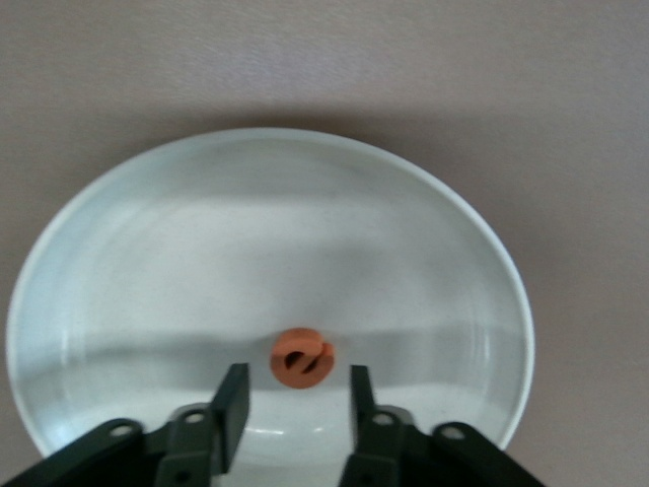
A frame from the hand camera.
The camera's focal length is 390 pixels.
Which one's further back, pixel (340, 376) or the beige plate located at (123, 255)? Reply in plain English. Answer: Probably pixel (340, 376).
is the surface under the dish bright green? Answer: No, it's brownish-grey.
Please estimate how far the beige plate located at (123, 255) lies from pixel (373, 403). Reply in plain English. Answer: About 4.1 inches, straight-line.
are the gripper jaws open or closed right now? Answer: The gripper jaws are open, with a gap between them.
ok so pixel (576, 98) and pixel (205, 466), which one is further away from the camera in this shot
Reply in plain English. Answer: pixel (576, 98)
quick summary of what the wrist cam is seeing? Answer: A small orange rounded piece sits in a white round dish on a plain brownish-grey surface, with two black gripper fingers at the bottom edge.
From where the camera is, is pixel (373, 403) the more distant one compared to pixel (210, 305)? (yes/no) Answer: no
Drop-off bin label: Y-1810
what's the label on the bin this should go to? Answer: The drop-off bin label is Y-1810.
